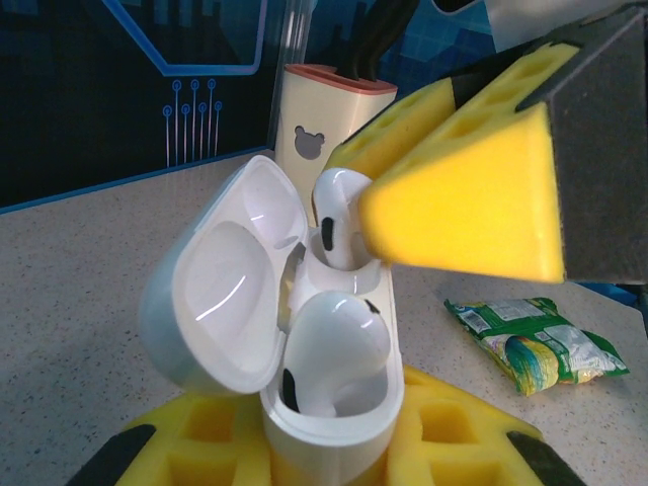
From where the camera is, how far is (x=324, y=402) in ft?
0.21

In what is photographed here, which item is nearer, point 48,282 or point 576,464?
point 576,464

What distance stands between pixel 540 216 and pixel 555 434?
0.36 metres

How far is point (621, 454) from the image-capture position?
342mm

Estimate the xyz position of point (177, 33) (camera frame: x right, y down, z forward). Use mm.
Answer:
(-219, -313, 586)

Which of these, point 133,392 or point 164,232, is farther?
point 164,232

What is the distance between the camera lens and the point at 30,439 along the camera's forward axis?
0.840 ft

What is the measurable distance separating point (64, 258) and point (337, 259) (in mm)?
427

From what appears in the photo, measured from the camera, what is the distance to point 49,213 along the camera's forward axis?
1.558 feet

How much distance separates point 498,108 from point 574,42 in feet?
0.09

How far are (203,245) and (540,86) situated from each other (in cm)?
6.9

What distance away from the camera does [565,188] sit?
0.07 m

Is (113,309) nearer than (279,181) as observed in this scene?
No

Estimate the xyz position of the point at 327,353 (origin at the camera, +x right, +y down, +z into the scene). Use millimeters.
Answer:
(1, 18, 63)

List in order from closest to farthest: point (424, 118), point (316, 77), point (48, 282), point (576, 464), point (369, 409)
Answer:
point (369, 409) → point (424, 118) → point (576, 464) → point (48, 282) → point (316, 77)

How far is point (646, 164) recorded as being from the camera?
0.08 m

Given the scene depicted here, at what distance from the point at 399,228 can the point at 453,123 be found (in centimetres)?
2.7

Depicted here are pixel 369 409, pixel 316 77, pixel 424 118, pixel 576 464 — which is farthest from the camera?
pixel 316 77

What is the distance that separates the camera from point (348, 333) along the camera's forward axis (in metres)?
0.06

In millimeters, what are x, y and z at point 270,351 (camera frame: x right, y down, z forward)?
(-8, 17, 62)

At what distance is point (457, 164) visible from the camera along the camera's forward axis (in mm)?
73

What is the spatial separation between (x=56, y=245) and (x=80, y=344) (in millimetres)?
158

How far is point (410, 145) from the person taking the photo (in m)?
0.11
